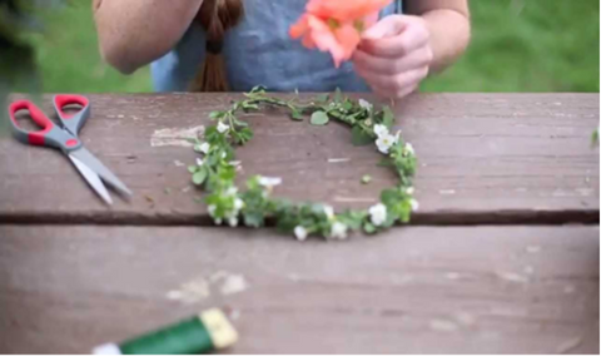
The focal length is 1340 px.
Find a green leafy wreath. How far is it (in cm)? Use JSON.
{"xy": [291, 212], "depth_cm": 124.2}
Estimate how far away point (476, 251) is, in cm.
121.8
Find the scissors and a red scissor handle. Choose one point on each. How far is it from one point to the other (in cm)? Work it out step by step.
Scissors: at (66, 139), depth ≈ 135.9 cm
Red scissor handle: at (45, 130), depth ≈ 137.0 cm
Offset in the image plane ≈ 2.5 cm
Depth offset = 137.0 − 135.9 = 1.1 cm
Distance = √(offset in the image plane² + depth offset²) = √(2.5² + 1.1²) = 2.7 cm
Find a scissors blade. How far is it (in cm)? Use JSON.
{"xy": [100, 169], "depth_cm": 130.9}
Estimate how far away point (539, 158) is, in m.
1.34
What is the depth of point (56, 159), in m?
1.35
